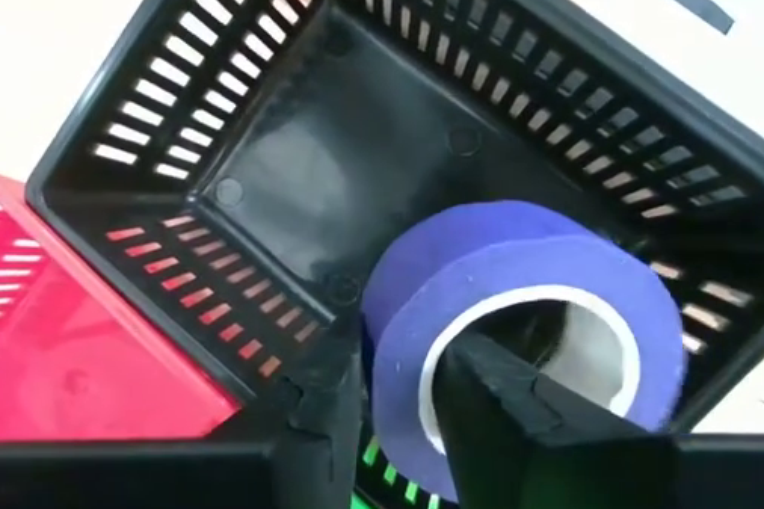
The black basket seen at (x=313, y=141): how far above or below the gripper axis, as the wrist camera sees it in centimetres? Return JSON. Use signs: + is up.
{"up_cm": 3.1}
What distance along the pointing axis separates the jaws from the black basket seen at (x=313, y=141) in centimetres? Return JSON.
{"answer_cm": 6.9}
How far is the purple tape roll seen at (x=524, y=262) from the fingertips, broken down into sideways, up-down and forward-back in centimetres? Return JSON. Positive means right and up and forward.
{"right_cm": 1.8, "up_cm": 2.5, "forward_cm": -2.2}
How far left or right of the fingertips is the black basket seen at (x=313, y=141) in centimetres? Return JSON. Positive means right.
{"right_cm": -2.3}
